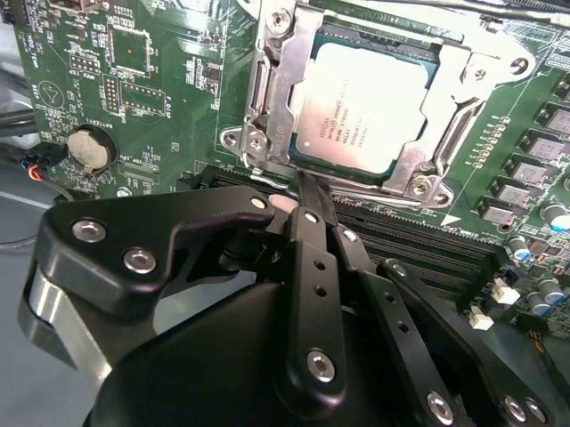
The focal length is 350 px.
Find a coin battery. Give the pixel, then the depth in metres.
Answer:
(92,149), 0.165 metres

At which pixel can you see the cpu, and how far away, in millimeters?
(365, 107), 129 millimeters

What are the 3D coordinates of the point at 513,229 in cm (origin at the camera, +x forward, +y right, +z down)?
(15.5, 10.2, 0.8)

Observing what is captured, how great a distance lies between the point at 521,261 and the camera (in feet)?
0.521

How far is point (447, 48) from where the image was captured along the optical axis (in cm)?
11.5

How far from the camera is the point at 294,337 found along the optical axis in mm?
66

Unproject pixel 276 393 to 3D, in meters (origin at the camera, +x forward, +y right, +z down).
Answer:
(0.063, -0.001, 0.033)

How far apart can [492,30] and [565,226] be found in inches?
3.31

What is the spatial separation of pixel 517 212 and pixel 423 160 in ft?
0.165

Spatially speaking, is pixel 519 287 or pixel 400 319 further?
pixel 519 287

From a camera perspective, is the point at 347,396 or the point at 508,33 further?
the point at 508,33

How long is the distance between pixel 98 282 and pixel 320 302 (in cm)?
4.5

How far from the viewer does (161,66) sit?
0.142 meters

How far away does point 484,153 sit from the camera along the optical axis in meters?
0.138

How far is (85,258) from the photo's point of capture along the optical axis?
0.064m

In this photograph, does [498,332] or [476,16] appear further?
[498,332]

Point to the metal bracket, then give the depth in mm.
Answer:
(268,88), 133 mm

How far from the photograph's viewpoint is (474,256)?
0.164 metres

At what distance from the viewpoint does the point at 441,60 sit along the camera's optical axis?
11.7 cm

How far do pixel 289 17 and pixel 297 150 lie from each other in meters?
0.049
